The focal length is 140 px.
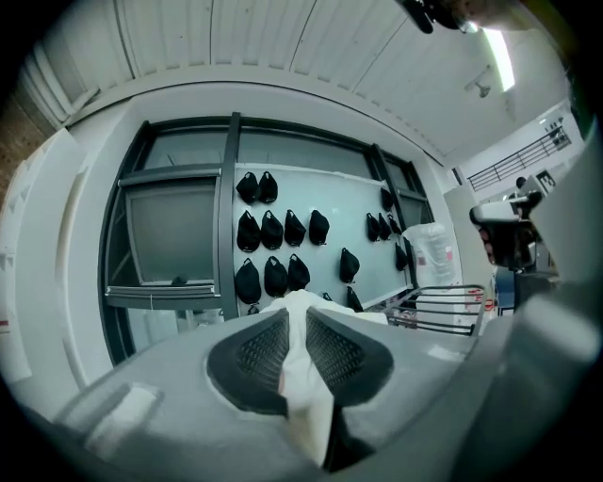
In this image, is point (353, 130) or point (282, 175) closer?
point (282, 175)

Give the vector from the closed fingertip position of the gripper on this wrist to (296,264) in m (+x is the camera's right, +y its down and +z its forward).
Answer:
(-0.021, 0.125, 0.803)

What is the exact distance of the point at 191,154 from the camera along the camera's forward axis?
98.9cm

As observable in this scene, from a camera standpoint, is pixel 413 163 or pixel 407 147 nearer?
pixel 407 147

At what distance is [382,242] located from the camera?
1288 millimetres

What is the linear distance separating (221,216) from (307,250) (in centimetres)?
61.8

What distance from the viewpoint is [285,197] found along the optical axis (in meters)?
1.072

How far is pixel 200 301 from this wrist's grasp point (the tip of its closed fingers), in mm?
835

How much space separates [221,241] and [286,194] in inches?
23.57

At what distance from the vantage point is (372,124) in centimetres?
129.0

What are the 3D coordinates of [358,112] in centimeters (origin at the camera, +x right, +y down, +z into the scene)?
(66.7, -138.1, 120.4)

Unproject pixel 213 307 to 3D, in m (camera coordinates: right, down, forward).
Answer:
(-0.470, 0.393, 0.672)

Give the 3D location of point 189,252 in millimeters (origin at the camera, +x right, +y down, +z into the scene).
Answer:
(-773, 115, 866)

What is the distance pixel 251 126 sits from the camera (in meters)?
1.163

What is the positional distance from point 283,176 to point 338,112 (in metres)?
0.953

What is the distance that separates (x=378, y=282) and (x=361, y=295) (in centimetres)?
23.2

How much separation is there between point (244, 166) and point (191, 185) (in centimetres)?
43.3

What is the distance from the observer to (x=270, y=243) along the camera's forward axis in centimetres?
91.3

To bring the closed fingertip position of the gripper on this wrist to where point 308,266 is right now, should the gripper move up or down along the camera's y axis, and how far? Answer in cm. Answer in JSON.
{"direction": "down", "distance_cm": 16.3}

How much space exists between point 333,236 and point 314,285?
16.26 inches

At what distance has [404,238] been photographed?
1329mm

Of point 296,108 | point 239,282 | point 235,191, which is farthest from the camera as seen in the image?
point 296,108

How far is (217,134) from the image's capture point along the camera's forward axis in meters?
1.103

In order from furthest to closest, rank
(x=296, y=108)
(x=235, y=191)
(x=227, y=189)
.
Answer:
(x=296, y=108) → (x=235, y=191) → (x=227, y=189)

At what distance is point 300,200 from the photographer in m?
1.105

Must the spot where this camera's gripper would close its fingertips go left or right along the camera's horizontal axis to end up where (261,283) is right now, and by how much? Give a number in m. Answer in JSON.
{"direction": "left", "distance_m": 0.245}

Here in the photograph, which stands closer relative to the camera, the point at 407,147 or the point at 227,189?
the point at 227,189
